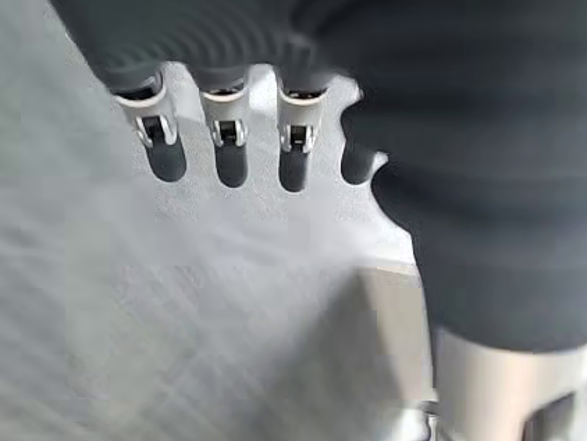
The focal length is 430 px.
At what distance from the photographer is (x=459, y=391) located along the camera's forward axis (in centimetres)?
7.7

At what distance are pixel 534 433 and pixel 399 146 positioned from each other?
2.21 inches

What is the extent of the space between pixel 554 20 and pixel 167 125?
0.134 meters

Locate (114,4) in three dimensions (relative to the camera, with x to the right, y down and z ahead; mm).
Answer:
(-28, -33, 72)

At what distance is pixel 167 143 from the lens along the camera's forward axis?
16.9 centimetres

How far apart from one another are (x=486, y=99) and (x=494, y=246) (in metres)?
0.020

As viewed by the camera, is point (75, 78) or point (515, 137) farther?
point (75, 78)

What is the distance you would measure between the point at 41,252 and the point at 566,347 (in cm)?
68.3

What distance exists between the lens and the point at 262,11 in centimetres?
6.8

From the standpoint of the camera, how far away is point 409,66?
0.060 metres

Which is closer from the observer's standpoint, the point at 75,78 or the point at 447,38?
the point at 447,38

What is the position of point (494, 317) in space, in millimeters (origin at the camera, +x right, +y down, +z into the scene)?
(32, 16, 68)

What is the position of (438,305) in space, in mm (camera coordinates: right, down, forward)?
(25, 15, 75)

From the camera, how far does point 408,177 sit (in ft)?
0.226

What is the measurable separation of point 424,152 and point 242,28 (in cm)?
3.6

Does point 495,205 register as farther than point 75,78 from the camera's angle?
No

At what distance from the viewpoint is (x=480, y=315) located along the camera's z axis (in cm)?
6.9

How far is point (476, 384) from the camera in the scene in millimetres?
74

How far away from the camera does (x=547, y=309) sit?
0.062 meters

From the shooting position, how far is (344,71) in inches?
2.78

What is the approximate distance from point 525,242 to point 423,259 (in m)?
0.019
